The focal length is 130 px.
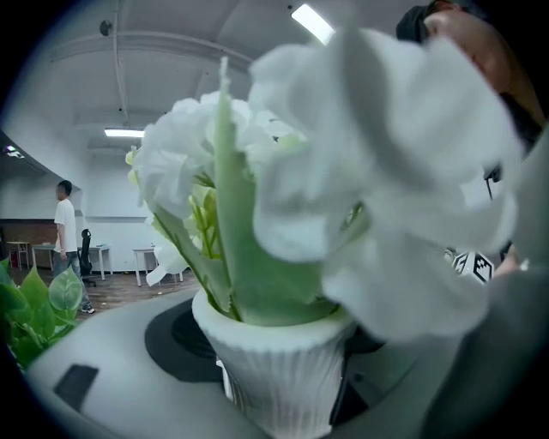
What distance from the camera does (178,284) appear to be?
2.129 metres

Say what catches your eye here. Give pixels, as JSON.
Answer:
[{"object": "ribbed white pot", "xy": [280, 377]}]
